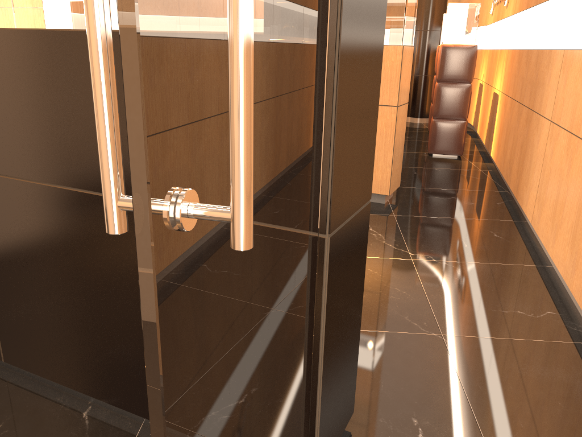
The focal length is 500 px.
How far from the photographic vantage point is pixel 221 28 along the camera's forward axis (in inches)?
23.2

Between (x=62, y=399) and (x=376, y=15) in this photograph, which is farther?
(x=62, y=399)

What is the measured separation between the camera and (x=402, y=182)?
5659 mm

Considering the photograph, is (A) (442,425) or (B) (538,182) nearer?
(A) (442,425)

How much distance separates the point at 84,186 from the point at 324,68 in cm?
97

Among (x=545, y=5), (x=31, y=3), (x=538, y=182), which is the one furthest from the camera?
(x=545, y=5)

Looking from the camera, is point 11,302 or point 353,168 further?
point 11,302

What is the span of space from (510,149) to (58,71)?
485 centimetres

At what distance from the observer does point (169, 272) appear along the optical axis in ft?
1.72

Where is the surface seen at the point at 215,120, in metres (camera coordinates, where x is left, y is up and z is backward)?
(0.09, 0.12, -0.60)

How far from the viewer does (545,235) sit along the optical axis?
362 cm

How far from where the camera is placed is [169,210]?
20.1 inches

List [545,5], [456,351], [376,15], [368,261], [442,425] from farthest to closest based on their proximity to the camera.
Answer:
1. [545,5]
2. [368,261]
3. [456,351]
4. [442,425]
5. [376,15]

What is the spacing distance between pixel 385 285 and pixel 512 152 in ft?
9.39

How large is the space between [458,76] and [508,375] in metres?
5.22

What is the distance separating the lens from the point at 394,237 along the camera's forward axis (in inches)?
158

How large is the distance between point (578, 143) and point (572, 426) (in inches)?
70.9

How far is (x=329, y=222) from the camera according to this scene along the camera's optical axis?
4.49 feet

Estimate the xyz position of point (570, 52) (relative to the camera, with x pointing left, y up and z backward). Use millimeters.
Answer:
(-1943, 1156, -3506)

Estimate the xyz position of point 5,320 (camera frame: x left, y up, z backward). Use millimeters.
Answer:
(1214, -432, -2147)

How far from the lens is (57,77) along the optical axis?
5.34 feet

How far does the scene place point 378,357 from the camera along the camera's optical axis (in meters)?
2.46

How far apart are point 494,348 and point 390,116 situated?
2.56m
